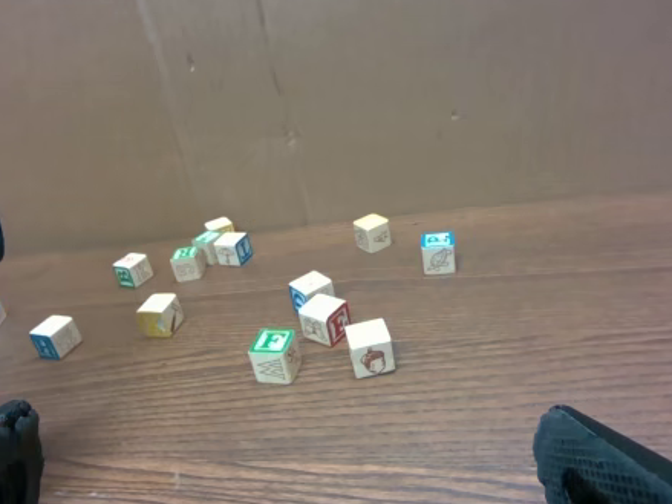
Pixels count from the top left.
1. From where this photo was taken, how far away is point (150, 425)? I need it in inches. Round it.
Point (150, 425) sits about 14 in away.
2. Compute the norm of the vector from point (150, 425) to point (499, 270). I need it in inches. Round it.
That's roughly 13 in.
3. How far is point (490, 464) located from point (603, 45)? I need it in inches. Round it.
They're about 17 in apart.
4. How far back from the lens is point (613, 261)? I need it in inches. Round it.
Approximately 18 in.
